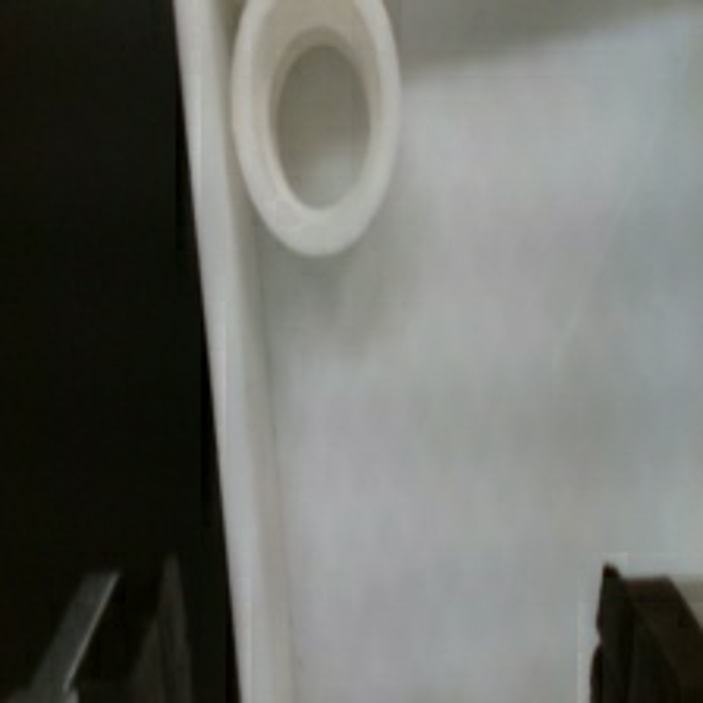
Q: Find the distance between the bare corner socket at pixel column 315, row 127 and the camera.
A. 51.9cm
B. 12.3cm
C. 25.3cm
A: B.
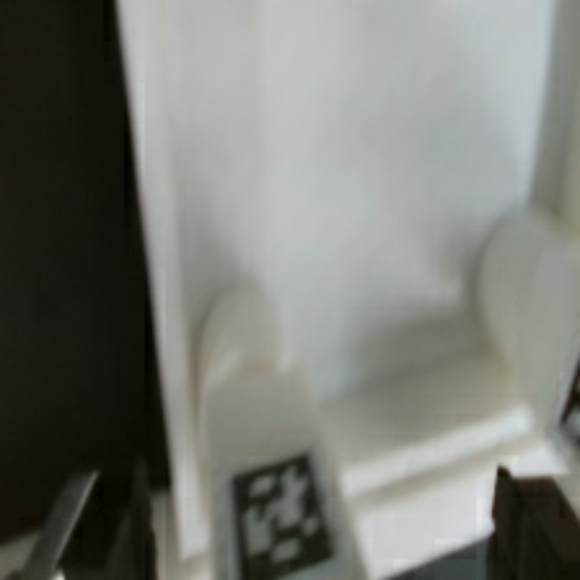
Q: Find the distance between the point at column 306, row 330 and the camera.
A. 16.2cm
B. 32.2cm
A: A.
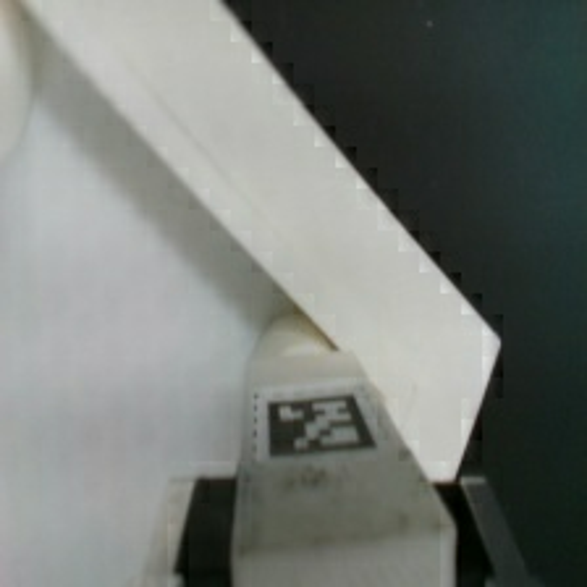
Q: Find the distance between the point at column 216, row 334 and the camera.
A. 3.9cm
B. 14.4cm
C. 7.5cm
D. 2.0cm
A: B.
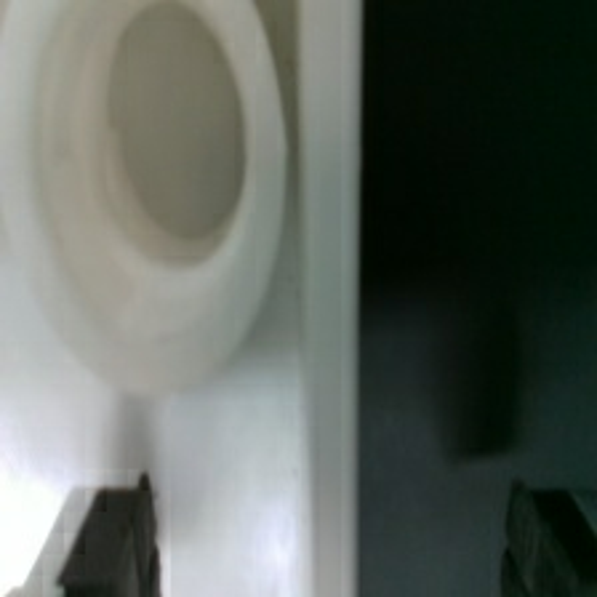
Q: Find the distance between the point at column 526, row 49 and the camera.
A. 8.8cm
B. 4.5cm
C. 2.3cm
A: A.
